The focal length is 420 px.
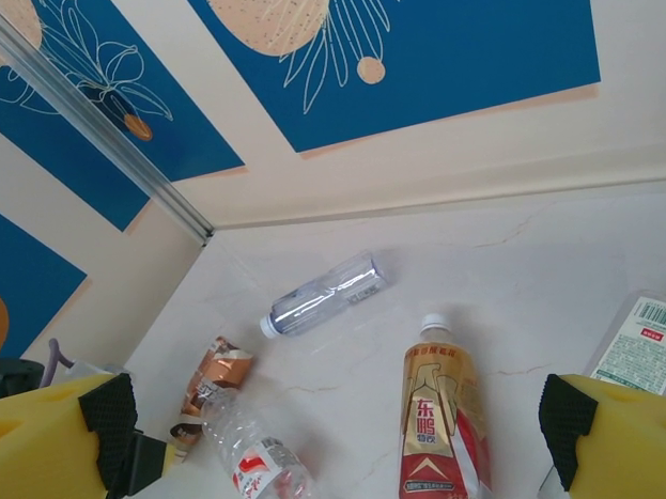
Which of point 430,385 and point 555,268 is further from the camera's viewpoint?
point 555,268

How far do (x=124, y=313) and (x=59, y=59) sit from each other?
18.83 inches

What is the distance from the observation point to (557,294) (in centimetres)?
43.1

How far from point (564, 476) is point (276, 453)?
37.5 cm

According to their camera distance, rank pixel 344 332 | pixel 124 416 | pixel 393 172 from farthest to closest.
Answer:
1. pixel 393 172
2. pixel 344 332
3. pixel 124 416

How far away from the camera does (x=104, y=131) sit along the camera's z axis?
806mm

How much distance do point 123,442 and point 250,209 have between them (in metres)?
0.79

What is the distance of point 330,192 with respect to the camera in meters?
0.72

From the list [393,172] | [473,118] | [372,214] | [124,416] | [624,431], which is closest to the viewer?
[624,431]

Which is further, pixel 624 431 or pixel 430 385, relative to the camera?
pixel 430 385

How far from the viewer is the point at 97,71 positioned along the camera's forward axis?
2.289ft

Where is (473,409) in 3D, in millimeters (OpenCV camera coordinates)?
(121, 139, 363)

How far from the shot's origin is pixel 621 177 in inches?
19.05

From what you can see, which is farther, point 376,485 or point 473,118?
point 473,118

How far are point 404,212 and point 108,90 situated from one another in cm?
55.7

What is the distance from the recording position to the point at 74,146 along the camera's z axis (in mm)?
783

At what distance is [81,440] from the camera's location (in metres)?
0.08

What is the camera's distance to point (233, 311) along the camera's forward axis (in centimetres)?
69.9

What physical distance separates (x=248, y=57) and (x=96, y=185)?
454 millimetres

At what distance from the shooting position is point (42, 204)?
73.9cm

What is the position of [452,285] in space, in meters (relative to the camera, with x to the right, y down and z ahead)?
(0.144, 0.044, 0.505)

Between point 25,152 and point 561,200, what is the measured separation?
0.85 meters

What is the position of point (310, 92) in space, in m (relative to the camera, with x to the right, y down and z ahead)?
(-0.030, -0.212, 0.564)
